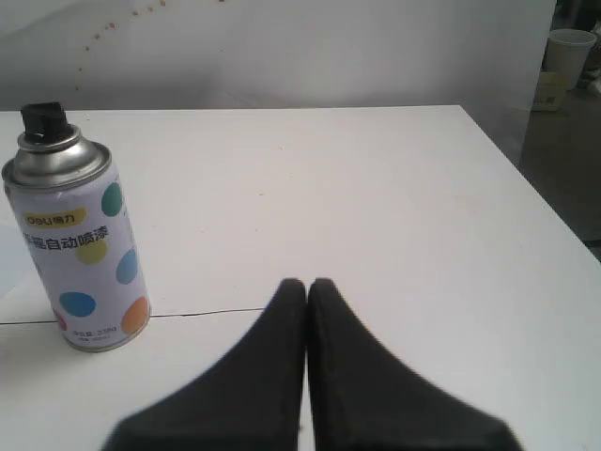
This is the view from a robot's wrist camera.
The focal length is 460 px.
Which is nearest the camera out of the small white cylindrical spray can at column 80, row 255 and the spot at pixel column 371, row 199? Looks like the small white cylindrical spray can at column 80, row 255.
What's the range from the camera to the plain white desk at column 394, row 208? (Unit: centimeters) Around 48.1 cm.
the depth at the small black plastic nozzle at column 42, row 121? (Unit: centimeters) The camera is 25.1 cm from the small black plastic nozzle at column 42, row 121.
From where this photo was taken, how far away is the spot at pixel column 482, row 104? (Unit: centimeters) It's roughly 74.2 cm from the lens.
